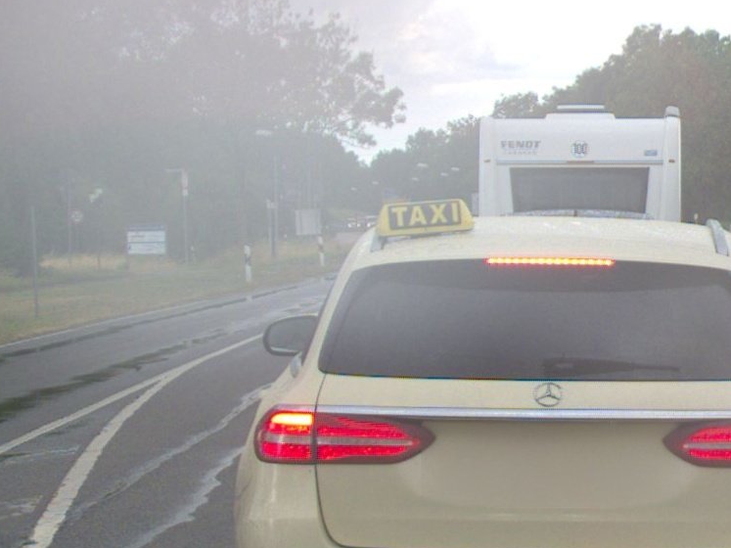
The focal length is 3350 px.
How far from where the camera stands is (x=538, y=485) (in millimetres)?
9074

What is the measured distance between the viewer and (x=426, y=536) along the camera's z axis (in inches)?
355

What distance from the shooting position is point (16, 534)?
51.4ft

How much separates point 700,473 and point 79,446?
12662mm

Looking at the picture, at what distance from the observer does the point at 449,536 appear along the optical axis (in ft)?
29.6

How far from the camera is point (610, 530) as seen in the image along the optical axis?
29.5 feet

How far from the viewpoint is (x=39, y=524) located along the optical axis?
52.9ft

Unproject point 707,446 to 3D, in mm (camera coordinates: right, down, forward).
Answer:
(925, 464, 9046)

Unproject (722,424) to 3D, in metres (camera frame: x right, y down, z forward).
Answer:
(0.96, 0.40, 9.02)

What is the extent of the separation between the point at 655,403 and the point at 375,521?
82 cm

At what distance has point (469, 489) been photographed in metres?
8.82

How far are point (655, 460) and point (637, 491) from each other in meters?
0.10

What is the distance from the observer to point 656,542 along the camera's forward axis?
9001mm

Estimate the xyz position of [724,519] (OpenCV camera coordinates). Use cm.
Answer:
(96, 66, 899)

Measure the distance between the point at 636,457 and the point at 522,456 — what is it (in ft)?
1.03

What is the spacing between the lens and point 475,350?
29.7 feet
